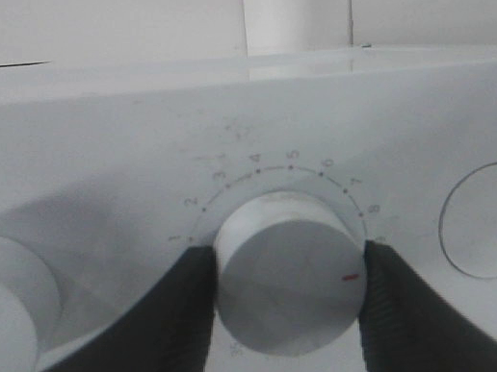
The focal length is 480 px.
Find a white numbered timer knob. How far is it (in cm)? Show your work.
Pixel: (284, 273)
Opposite edges: (287, 191), (293, 355)
Size in pixels = sqrt((293 - 287)**2 + (355 - 191)**2) = 164 px
Physical size ~ 3.9 cm
Depth = focal length * physical size / size in pixels = 480 * 3.9 / 164 = 11.4 cm
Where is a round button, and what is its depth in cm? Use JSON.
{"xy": [496, 220], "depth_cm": 13.6}
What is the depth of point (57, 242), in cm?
11.6
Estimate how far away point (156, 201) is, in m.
0.118
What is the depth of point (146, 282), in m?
0.123
